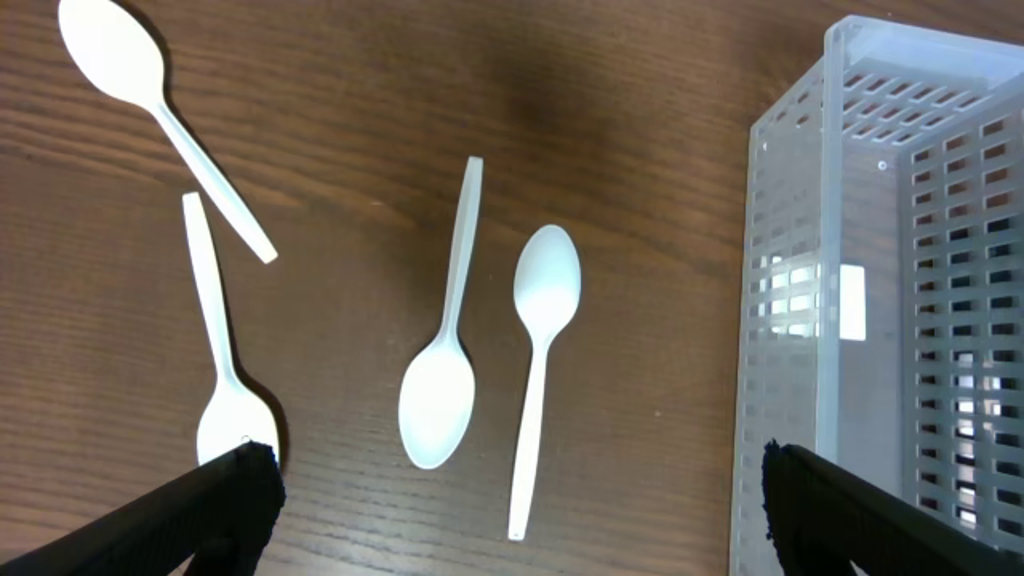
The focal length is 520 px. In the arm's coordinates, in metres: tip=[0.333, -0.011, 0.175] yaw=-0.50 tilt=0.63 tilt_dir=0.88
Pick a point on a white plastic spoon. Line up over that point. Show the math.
White plastic spoon: pixel (112, 47)
Spot straight below the gripper: (465, 408)
Offset right in the picture ~ -0.194 m
Offset up in the picture ~ 0.187 m
Picture right, in the arm's axes = (cos(yaw), sin(yaw)) = (cos(-0.50), sin(-0.50)) = (0.878, -0.479)
Picture up, in the arm's axes = (-sin(yaw), cos(yaw)) = (0.479, 0.878)
Move = offset right * picture right + offset up * picture up = -0.194 * (0.878, -0.479) + 0.187 * (0.479, 0.878) = (-0.081, 0.257) m
Goal = tip + move = (0.333, -0.011) + (-0.081, 0.257) = (0.252, 0.246) m
Length of the move = sqrt((-0.081)**2 + 0.257**2) = 0.269 m
Lined up before the move (within 0.02 m)? 0.269 >= 0.02, so no
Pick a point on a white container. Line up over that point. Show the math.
White container: pixel (880, 383)
Spot straight below the gripper: (465, 408)
Offset right in the picture ~ 0.246 m
Offset up in the picture ~ 0.015 m
Picture right, in the arm's axes = (cos(yaw), sin(yaw)) = (cos(-0.50), sin(-0.50)) = (0.878, -0.479)
Picture up, in the arm's axes = (-sin(yaw), cos(yaw)) = (0.479, 0.878)
Move = offset right * picture right + offset up * picture up = 0.246 * (0.878, -0.479) + 0.015 * (0.479, 0.878) = (0.223, -0.105) m
Goal = tip + move = (0.333, -0.011) + (0.223, -0.105) = (0.556, -0.116) m
Length of the move = sqrt(0.223**2 + (-0.105)**2) = 0.246 m
Lined up before the move (within 0.02 m)? 0.246 >= 0.02, so no
